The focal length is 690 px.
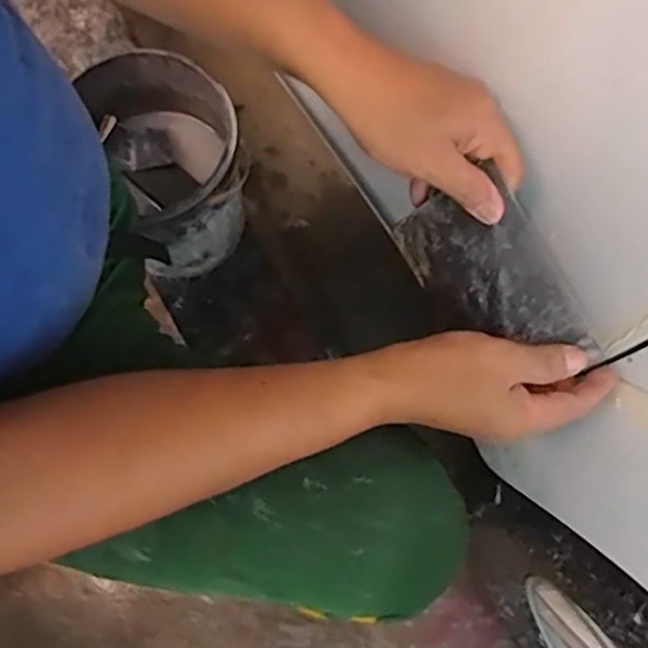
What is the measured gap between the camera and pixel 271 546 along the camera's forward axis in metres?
0.41

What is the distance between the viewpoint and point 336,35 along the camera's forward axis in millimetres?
384

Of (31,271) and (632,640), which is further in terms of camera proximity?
(632,640)

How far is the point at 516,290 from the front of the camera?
0.45 meters

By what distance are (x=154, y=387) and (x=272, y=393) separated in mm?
66

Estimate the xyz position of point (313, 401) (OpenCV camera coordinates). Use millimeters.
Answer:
(-6, 45, 393)

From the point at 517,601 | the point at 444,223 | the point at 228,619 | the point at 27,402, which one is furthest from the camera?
the point at 228,619

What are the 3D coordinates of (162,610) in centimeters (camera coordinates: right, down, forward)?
(-31.0, 55.1, 130.6)

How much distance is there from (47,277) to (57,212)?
0.04 metres

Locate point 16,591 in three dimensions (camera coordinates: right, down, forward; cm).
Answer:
(-59.1, 51.5, 130.6)

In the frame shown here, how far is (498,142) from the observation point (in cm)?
40.4

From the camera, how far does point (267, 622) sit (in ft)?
4.22

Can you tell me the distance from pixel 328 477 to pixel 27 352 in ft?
0.66

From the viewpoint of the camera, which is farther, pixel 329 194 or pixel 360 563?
pixel 329 194

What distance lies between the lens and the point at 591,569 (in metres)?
0.71

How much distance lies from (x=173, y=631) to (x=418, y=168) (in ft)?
3.85

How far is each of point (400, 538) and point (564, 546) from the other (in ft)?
1.35

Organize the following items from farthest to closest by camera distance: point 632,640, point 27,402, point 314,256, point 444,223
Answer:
point 314,256, point 632,640, point 444,223, point 27,402

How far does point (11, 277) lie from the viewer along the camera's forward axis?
0.38 metres

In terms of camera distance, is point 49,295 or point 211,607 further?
point 211,607

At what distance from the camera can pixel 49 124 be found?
1.302 feet

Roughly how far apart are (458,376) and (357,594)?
0.15 meters

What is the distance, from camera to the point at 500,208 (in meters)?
0.42
